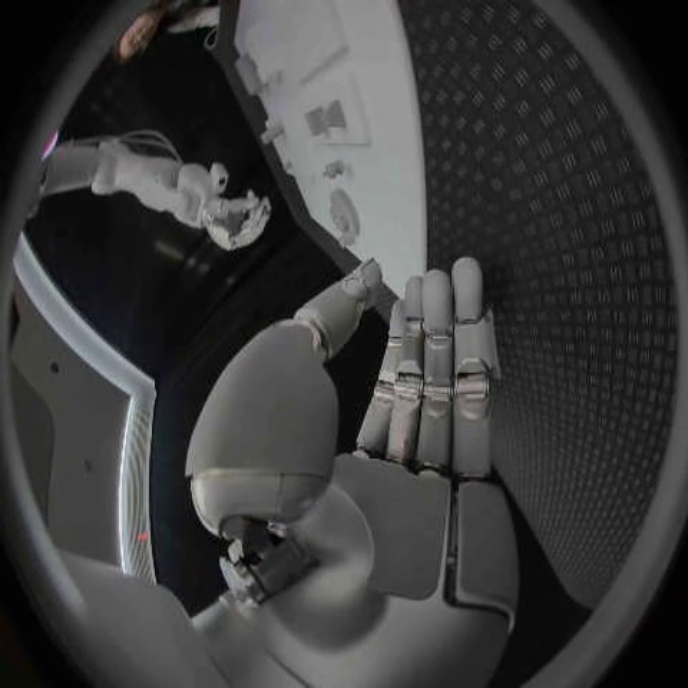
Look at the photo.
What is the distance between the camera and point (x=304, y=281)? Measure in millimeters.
Around 1101 mm.
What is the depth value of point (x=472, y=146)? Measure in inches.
Around 2.8 in.
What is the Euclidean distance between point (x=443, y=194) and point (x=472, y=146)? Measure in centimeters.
Around 3.8 cm.
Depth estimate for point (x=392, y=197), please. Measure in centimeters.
Around 15.4 cm.
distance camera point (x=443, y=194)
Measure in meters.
Around 0.110 m.
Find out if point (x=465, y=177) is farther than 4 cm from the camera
Yes.
